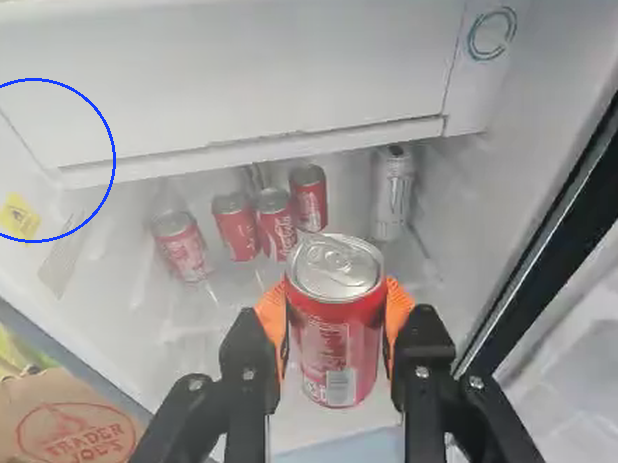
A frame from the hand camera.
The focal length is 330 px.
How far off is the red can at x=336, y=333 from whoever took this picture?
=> It's about 172 millimeters away.
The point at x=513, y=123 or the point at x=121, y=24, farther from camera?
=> It would be the point at x=513, y=123.
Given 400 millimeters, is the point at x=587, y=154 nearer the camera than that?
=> Yes
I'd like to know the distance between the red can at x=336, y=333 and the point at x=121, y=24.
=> Roughly 213 millimeters.
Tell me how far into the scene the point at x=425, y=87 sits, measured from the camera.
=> The camera is 275 millimeters from the point at x=425, y=87.
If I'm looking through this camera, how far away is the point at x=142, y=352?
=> Its depth is about 392 millimeters.
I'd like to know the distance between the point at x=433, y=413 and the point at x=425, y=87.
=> Around 252 millimeters.
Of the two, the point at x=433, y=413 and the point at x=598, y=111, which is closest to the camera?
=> Looks like the point at x=433, y=413.
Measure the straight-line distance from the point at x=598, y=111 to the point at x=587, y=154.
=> Estimated: 33 millimeters.
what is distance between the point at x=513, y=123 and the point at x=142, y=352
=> roughly 445 millimeters
